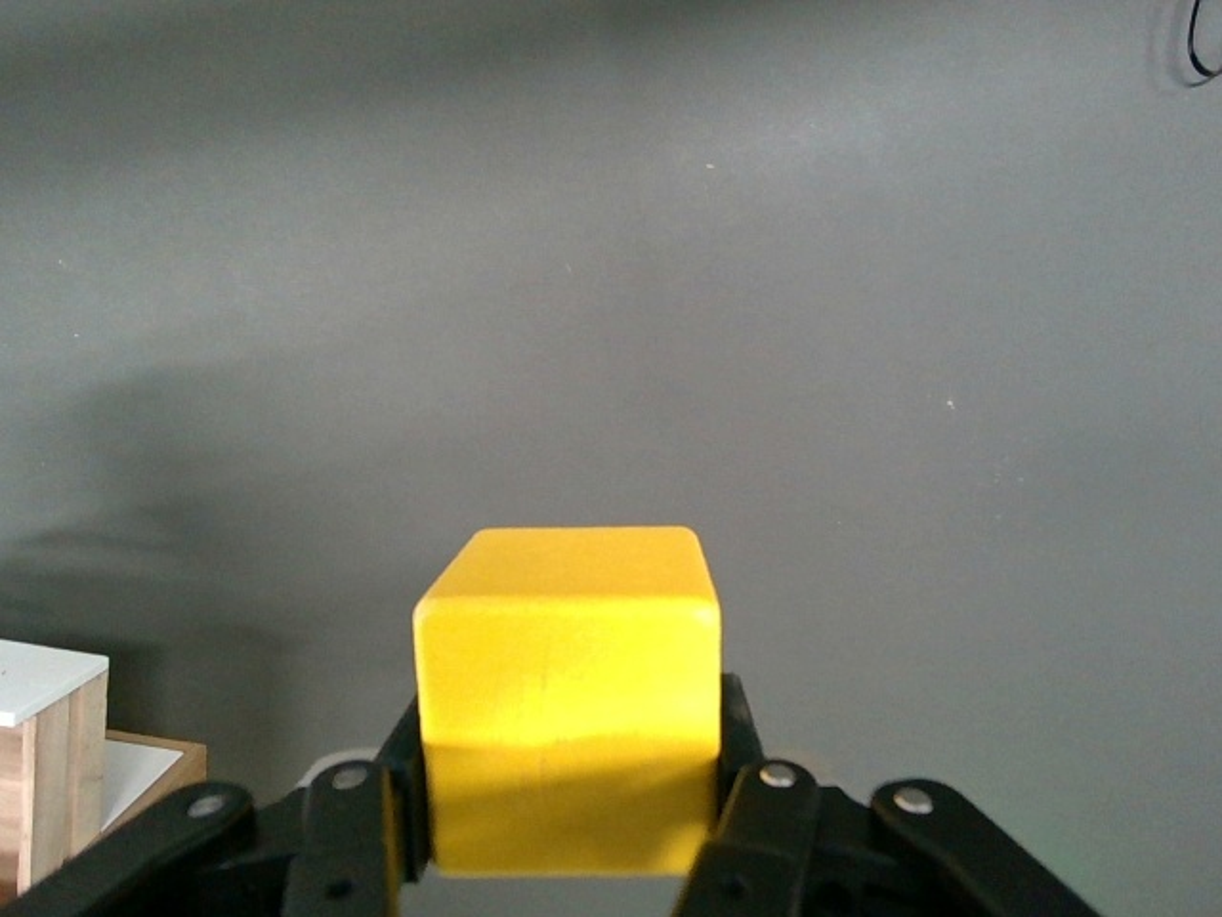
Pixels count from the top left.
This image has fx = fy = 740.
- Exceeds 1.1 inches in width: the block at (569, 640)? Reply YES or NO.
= YES
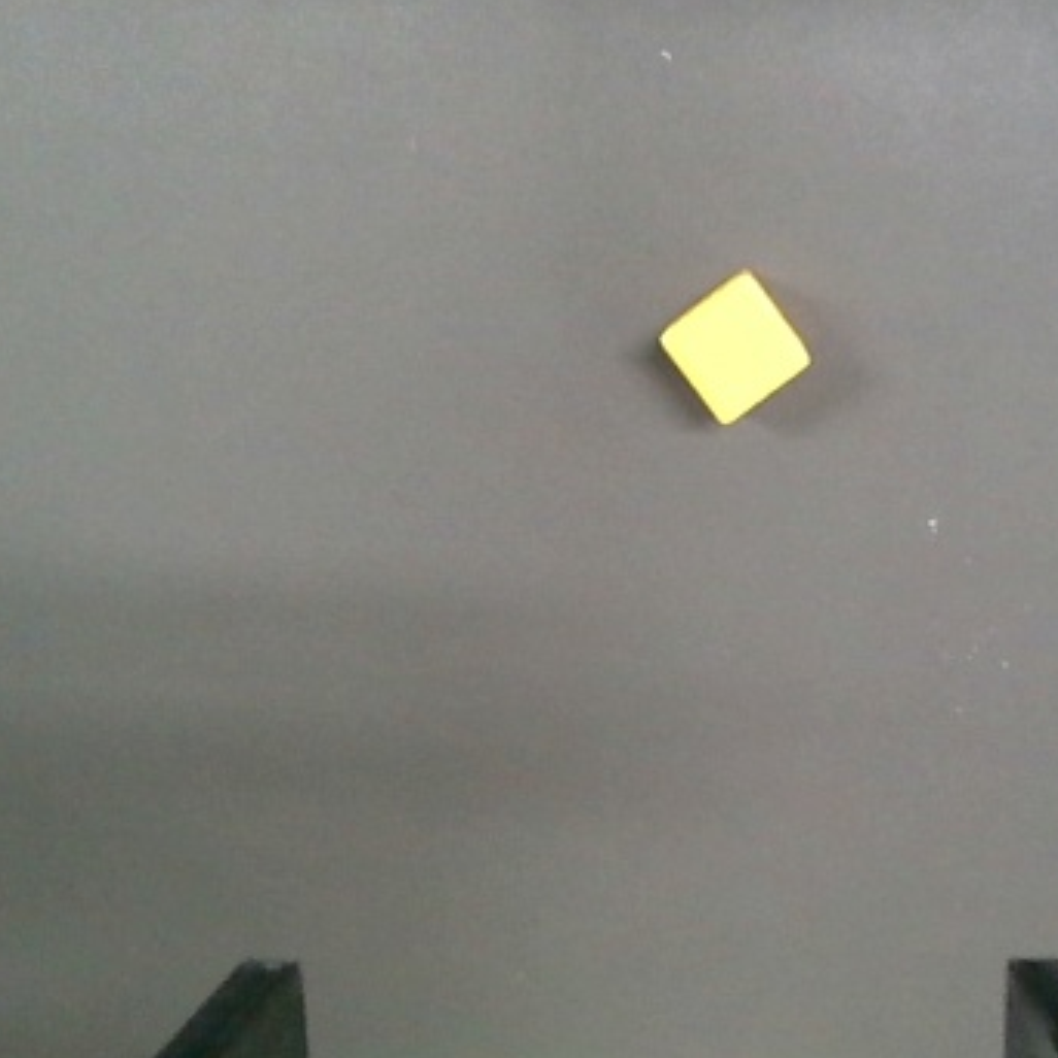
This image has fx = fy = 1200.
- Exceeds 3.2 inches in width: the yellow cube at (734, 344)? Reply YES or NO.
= NO
